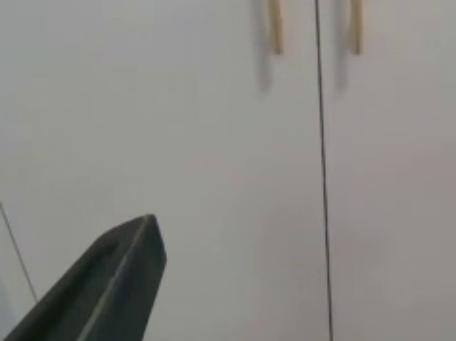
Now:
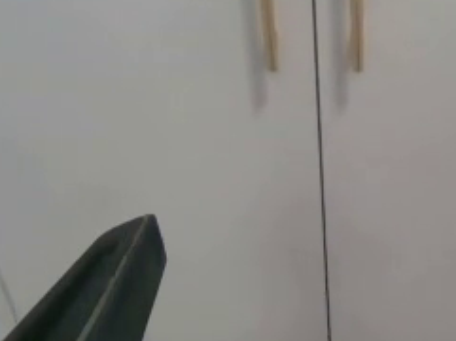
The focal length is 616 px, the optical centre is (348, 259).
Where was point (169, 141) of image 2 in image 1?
[180, 122]
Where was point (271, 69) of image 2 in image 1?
[276, 52]
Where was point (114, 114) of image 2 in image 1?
[128, 96]
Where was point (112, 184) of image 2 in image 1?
[126, 163]
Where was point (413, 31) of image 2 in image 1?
[408, 17]
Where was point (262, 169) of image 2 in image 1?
[267, 149]
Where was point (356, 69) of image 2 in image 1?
[356, 52]
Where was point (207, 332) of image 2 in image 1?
[214, 306]
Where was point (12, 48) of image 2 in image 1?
[33, 34]
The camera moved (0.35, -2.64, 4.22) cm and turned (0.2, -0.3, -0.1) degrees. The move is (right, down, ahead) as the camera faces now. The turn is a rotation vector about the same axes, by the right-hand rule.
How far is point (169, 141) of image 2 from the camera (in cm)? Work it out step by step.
Same point in image 1: (180, 122)
Lens distortion: small
Without the rotation = (180, 122) rotated by (-0.2, 0.3, 0.1) degrees = (184, 124)
Parallax in y = 124 - 141 = -17 px
Pixels from centre = 124 - 259 = -135 px
Depth = (focal length * move down - pixels from centre * move ahead) / parallax = (616 * (-2.64) - (-135) * 4.22) / (-17) = (-1626.24 - (-569.7)) / (-17) = -1056.54 / (-17) = 62.1 cm
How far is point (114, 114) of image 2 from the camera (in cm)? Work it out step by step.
Same point in image 1: (128, 96)
Lens distortion: small
Without the rotation = (128, 96) rotated by (-0.2, 0.3, 0.1) degrees = (132, 98)
Parallax in x = 132 - 114 = 18 px
Pixels from centre = 132 - 348 = -216 px
Depth = (focal length * move right - pixels from centre * move ahead) / parallax = (616 * 0.35 - (-216) * 4.22) / 18 = (215.6 - (-911.52)) / 18 = 1127.12 / 18 = 62.6 cm
